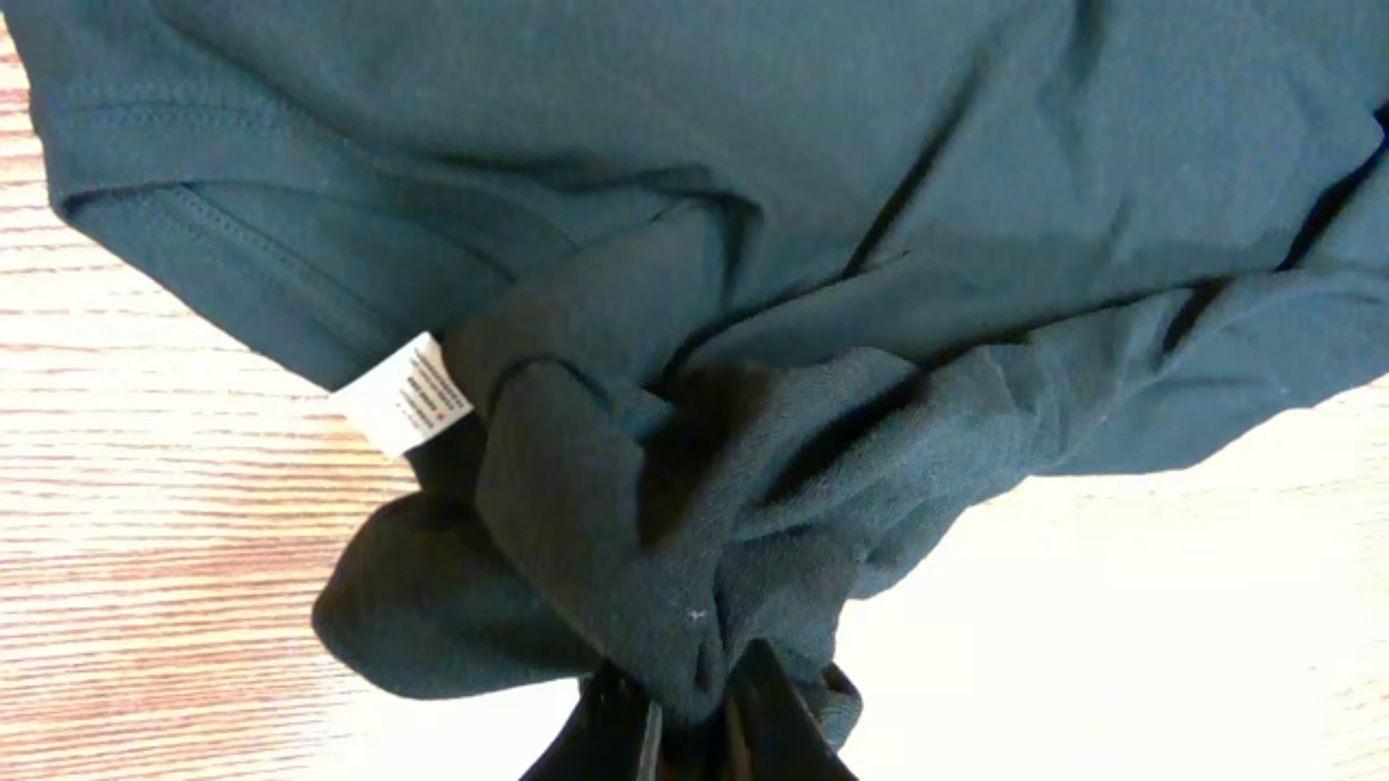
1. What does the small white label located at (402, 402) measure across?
2.9 cm
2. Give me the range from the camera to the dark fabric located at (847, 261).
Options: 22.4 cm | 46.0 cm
22.4 cm
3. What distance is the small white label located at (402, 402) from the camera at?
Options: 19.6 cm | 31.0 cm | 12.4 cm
19.6 cm
